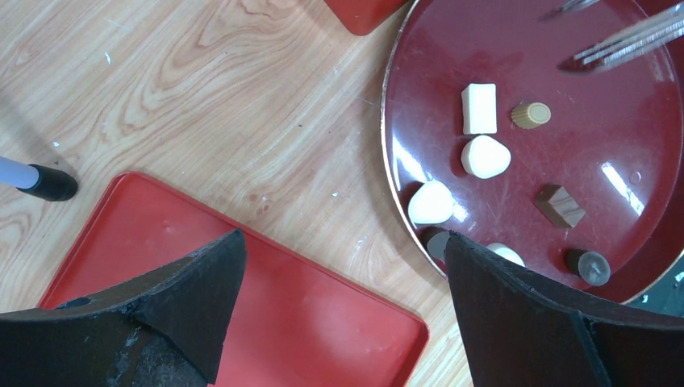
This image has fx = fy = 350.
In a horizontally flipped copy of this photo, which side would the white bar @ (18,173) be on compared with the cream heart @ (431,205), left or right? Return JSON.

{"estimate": "right"}

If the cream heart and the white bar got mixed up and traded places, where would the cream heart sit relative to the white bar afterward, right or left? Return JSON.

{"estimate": "left"}

